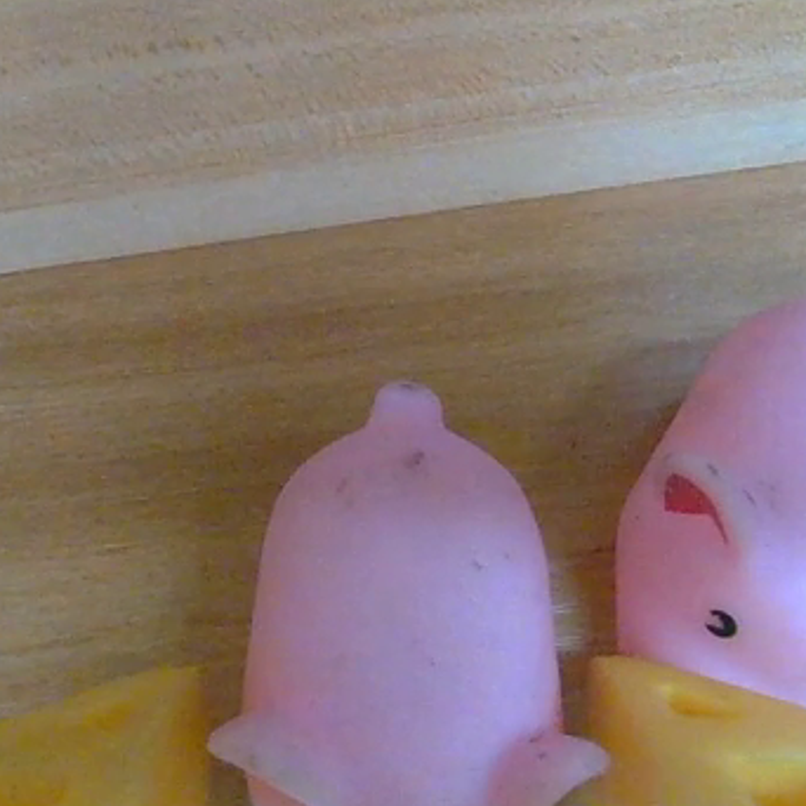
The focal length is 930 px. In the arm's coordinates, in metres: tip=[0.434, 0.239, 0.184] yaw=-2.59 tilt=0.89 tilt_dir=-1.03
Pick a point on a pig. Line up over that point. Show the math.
Pig: at (404, 750)
Spot straight below the gripper: (394, 709)
Error right in the image ~ 0.001 m
Error up in the image ~ -0.004 m
Image right, in the arm's axes = (cos(yaw), sin(yaw)) = (cos(-2.59), sin(-2.59)) = (-0.852, -0.524)
Image up, in the arm's axes = (-sin(yaw), cos(yaw)) = (0.524, -0.852)
Move = error right * image right + error up * image up = 0.001 * (-0.852, -0.524) + (-0.004) * (0.524, -0.852) = (-0.003, 0.003) m
Target = tip + move = (0.434, 0.239) + (-0.003, 0.003) = (0.431, 0.242) m
Length of the move = sqrt((-0.003)**2 + 0.003**2) = 0.004 m
Lined up before moving (within 0.02 m)? 0.004 < 0.02, so yes
